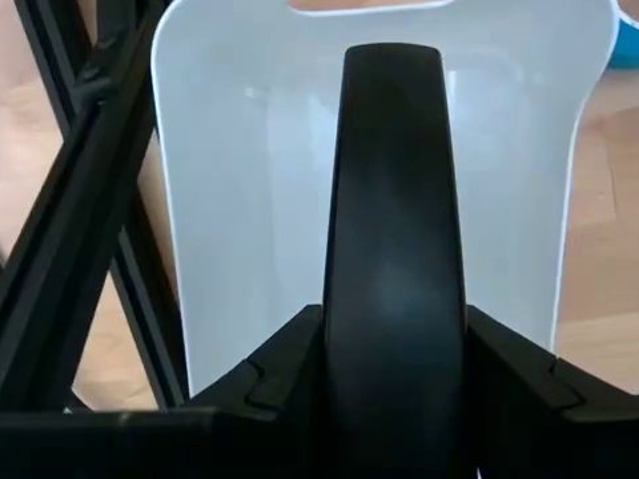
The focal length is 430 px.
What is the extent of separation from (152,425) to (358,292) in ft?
0.171

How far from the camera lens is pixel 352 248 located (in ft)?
0.285

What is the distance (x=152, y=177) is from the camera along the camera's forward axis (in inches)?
10.02

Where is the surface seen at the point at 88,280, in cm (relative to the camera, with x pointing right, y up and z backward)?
(-7.4, -1.3, -14.1)

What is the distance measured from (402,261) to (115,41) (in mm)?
164

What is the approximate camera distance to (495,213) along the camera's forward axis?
0.202m

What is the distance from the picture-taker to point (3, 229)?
0.959 feet

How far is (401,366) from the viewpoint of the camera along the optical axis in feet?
0.253

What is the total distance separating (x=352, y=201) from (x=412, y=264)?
0.060 feet

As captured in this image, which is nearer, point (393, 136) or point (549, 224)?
point (393, 136)

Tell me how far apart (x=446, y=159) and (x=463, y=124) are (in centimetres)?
11.8

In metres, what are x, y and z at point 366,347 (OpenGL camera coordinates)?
(0.009, -0.020, -0.079)

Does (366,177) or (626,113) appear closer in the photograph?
(366,177)

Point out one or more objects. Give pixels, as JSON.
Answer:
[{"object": "white tray", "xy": [220, 160]}]

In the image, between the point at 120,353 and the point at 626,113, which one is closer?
the point at 626,113

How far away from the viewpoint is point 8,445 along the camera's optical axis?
0.037 metres

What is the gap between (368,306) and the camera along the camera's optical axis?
0.082m

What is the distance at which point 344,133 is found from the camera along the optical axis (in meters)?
0.098
